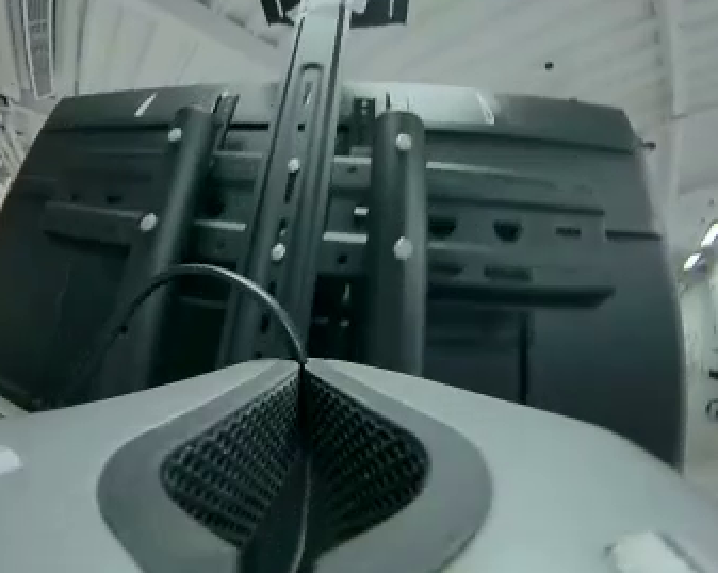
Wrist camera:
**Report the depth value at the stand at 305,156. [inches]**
approximately 11.4 inches

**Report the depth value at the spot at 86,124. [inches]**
approximately 16.1 inches

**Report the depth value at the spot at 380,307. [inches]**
approximately 9.2 inches

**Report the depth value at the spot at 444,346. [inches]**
approximately 13.8 inches

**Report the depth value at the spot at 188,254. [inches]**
approximately 10.9 inches

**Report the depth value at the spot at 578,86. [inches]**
approximately 63.0 inches

